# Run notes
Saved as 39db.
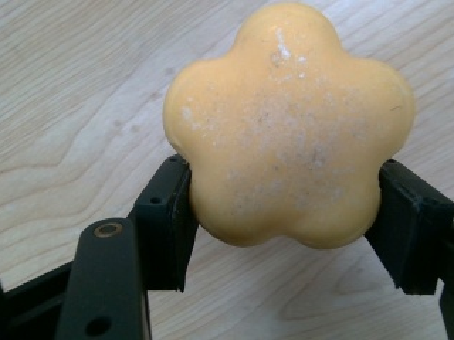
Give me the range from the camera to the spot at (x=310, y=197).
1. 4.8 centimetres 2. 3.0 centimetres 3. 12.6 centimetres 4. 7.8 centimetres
4.
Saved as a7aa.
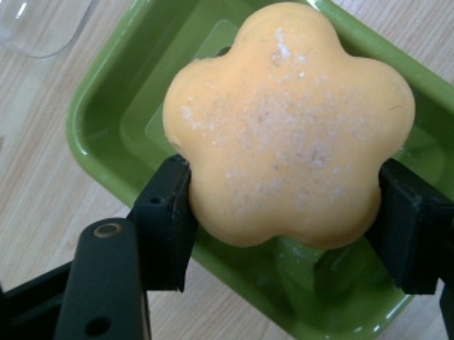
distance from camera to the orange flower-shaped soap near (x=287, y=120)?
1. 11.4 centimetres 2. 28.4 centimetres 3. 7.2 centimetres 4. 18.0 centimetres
3.
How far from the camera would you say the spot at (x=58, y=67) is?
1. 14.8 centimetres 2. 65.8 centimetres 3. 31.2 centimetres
1.
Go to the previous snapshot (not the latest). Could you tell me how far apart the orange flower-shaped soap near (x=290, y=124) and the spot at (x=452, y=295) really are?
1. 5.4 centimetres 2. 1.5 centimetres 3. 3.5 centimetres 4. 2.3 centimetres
1.
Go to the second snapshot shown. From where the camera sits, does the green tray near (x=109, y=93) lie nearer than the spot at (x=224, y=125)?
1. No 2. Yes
1.
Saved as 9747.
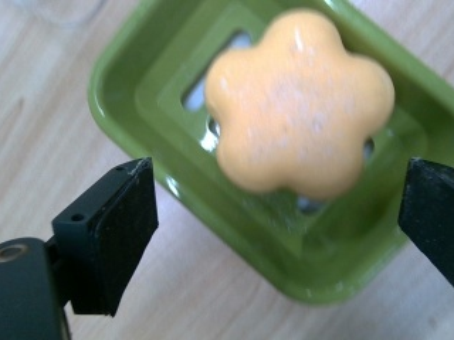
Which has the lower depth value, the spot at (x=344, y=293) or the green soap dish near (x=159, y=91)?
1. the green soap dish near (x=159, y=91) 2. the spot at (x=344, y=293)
2.
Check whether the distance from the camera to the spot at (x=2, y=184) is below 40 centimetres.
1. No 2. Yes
2.
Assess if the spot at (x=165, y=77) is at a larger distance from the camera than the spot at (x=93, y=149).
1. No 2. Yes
1.
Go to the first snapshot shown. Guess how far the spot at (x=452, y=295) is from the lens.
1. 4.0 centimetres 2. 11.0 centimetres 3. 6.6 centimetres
3.
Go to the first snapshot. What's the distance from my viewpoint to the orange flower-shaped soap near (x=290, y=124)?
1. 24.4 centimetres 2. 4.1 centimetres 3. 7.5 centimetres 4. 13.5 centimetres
3.
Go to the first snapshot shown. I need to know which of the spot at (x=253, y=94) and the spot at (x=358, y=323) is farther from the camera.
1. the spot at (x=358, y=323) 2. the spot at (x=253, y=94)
1.
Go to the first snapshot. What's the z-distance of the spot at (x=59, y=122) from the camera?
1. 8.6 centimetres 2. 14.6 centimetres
2.
